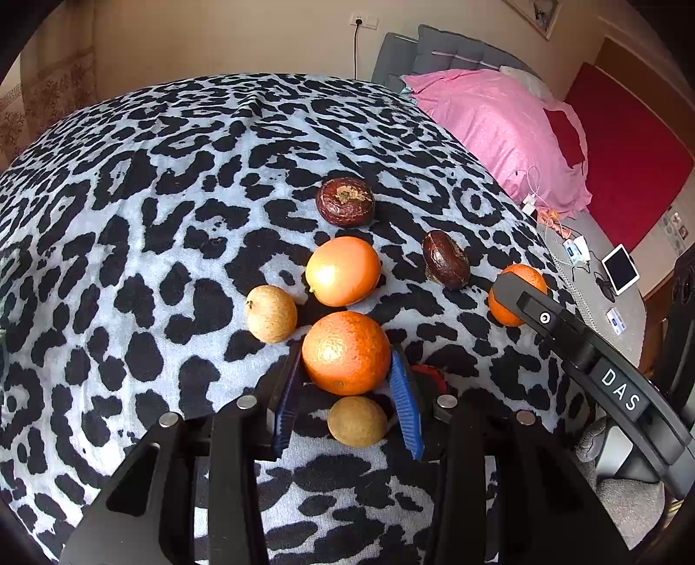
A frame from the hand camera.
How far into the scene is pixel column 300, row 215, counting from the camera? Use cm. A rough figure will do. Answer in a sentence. From where the picture was taken, pixel column 300, row 215 is about 18 cm away.
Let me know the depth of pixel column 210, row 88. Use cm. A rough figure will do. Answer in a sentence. From where the picture was taken, pixel column 210, row 88 is about 28 cm away.
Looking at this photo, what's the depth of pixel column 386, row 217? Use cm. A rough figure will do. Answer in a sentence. Looking through the camera, pixel column 386, row 217 is about 20 cm away.
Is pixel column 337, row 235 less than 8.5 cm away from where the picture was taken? No
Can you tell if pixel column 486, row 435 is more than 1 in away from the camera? Yes
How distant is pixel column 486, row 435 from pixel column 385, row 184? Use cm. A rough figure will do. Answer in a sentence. From pixel column 385, row 184 to pixel column 486, row 435 it is 21 cm.
